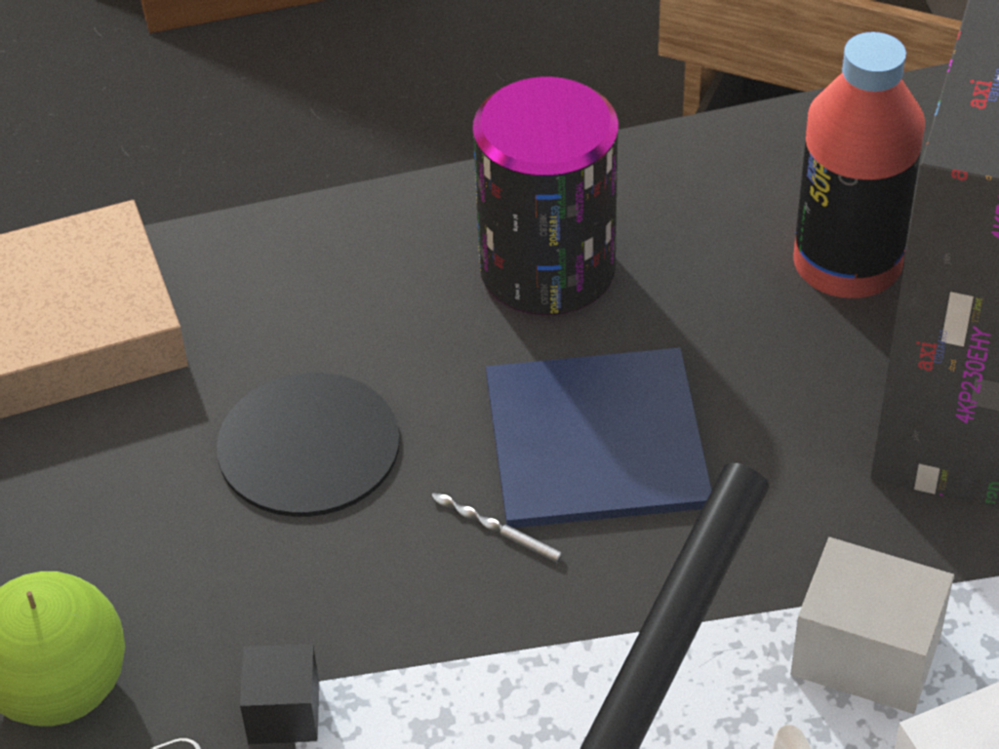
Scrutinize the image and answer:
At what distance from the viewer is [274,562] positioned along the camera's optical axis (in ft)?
3.483

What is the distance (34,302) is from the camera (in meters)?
1.140

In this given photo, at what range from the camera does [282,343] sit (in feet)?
3.800

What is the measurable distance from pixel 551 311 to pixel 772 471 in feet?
0.501

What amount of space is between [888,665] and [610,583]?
5.68 inches

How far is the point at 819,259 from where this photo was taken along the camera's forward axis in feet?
3.799

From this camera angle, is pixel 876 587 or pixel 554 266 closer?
pixel 876 587

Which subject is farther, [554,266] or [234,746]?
[554,266]

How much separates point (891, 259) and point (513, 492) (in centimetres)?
24.7

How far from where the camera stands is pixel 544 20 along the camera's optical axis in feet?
8.126

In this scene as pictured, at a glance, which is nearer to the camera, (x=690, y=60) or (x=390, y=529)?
(x=390, y=529)

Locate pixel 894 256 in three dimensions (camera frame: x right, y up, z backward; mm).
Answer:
(210, 63, -1157)

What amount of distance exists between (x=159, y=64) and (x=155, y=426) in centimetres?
138.9

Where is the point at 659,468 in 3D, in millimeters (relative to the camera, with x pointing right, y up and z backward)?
(80, -47, -1085)

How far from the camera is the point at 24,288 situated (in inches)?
45.15

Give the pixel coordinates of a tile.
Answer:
(596,438)

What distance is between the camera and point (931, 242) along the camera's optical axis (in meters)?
0.957

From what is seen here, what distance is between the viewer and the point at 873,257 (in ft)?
3.766
